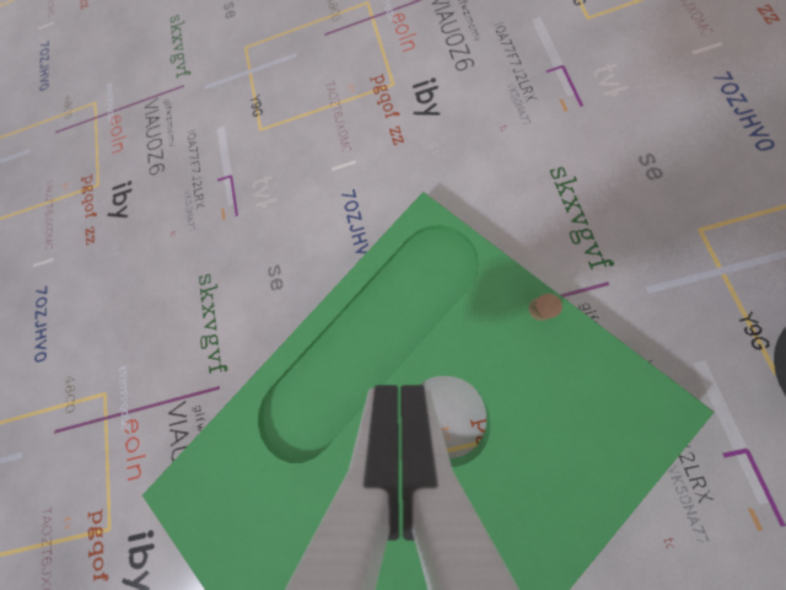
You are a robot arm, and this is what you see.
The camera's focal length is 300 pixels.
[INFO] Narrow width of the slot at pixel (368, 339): 4.1 cm
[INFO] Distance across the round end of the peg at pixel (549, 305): 1.1 cm
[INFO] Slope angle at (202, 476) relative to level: 0°
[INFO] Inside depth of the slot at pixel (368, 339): 0.5 cm
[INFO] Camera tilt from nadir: 13°
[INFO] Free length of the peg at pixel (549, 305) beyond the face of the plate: 1.1 cm
